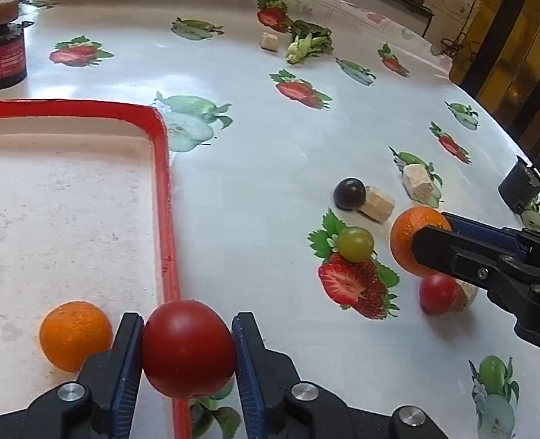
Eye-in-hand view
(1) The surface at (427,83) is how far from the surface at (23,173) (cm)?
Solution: around 76.3 cm
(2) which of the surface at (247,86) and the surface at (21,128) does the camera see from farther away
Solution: the surface at (247,86)
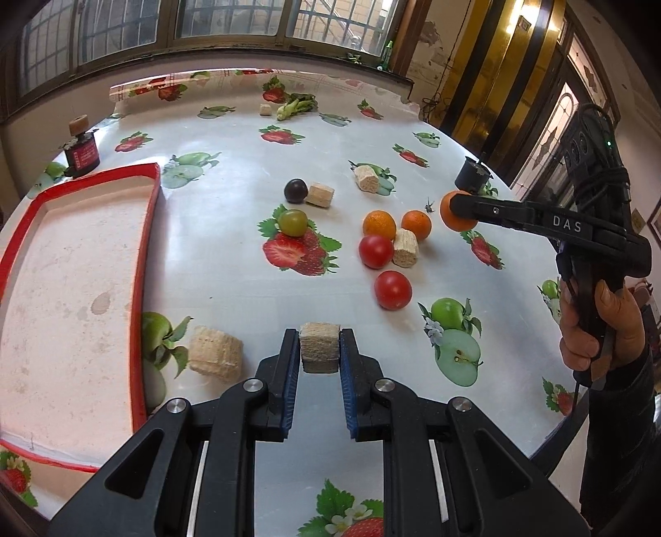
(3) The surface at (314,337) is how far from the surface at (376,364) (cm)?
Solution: around 3.0 cm
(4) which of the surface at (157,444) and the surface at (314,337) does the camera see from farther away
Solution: the surface at (314,337)
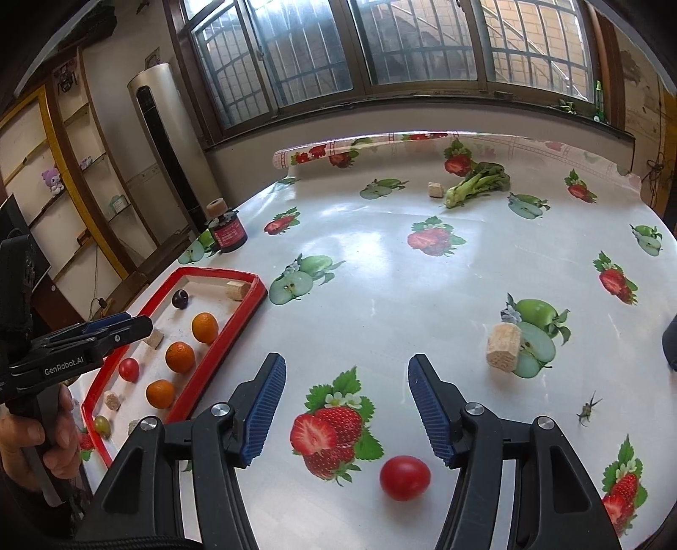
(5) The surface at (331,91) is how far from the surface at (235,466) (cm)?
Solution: around 173.1 cm
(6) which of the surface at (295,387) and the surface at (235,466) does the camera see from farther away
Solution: the surface at (295,387)
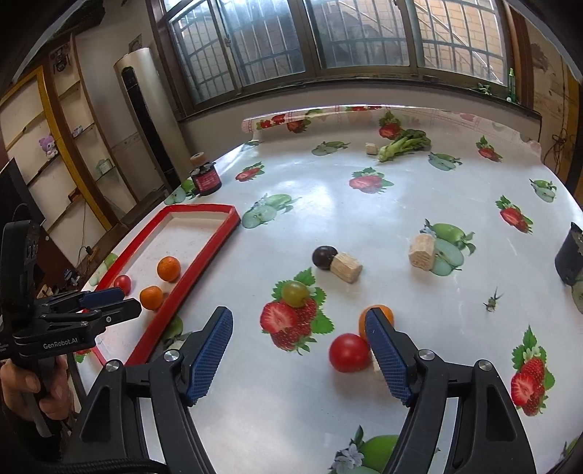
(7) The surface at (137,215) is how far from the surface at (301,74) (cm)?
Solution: around 148.1 cm
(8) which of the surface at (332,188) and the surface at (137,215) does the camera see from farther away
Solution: the surface at (137,215)
